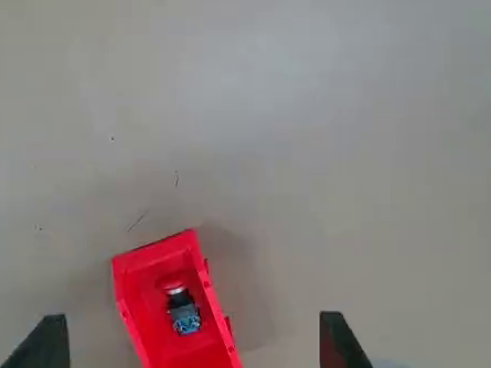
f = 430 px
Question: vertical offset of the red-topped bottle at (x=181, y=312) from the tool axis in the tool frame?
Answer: down by 18.5cm

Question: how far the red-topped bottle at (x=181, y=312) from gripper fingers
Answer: 43.5cm

